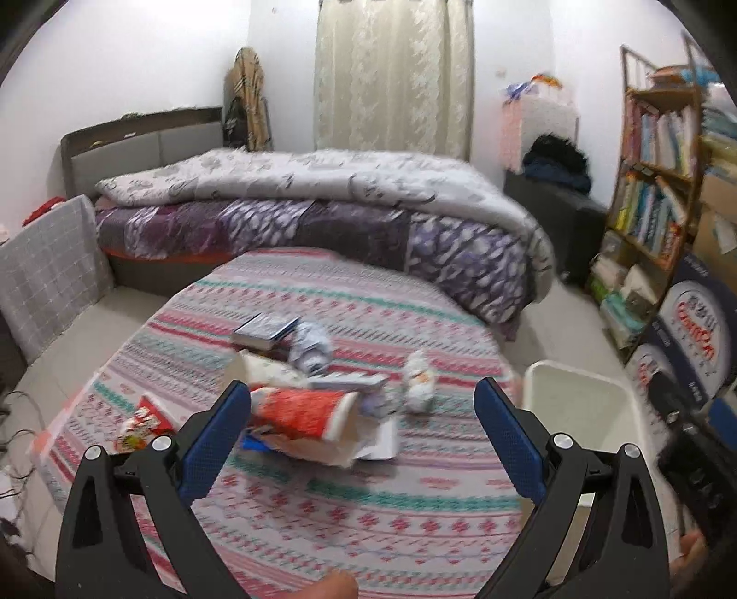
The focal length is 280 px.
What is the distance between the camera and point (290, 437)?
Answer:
~7.8 inches.
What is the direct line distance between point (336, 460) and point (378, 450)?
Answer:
~2.6 inches.
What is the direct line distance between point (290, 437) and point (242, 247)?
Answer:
~23.9 inches.
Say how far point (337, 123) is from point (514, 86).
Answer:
~63.4 inches.
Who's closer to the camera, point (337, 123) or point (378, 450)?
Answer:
Point (378, 450).
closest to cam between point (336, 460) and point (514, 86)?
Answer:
Point (336, 460).
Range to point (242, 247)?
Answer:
~27.0 inches.
